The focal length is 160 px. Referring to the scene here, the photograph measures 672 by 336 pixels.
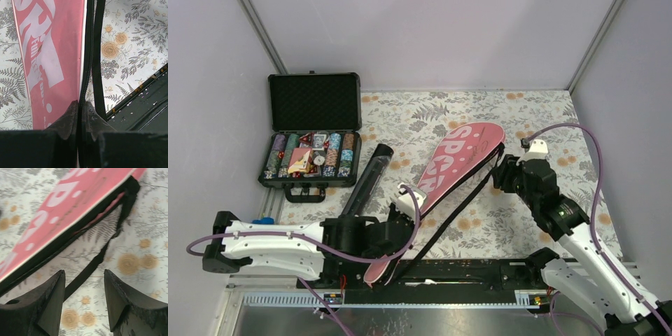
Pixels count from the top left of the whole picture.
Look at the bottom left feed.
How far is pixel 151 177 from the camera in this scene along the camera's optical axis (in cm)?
35.0

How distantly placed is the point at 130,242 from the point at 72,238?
0.156m

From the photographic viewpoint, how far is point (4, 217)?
458mm

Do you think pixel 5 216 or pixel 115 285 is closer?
pixel 115 285

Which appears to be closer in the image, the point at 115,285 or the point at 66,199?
the point at 115,285

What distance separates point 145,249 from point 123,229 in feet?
0.216

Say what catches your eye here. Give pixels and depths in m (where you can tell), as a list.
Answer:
- bag (74, 206)
- strap (89, 266): 0.348 m

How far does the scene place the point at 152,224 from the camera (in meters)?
0.327

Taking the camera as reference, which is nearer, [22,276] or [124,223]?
[22,276]

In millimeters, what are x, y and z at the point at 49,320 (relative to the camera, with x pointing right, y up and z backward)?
(-19, -39, -87)

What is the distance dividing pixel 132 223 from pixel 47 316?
0.303 metres

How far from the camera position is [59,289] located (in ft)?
0.387

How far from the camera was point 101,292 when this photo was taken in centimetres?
32.7

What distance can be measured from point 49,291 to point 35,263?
13.4 centimetres

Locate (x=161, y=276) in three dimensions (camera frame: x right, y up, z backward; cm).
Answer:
(15.1, -4.8, -29.9)

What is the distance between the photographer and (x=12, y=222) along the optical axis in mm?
445

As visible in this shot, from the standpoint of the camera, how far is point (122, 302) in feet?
0.245

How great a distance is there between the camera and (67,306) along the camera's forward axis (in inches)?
13.47
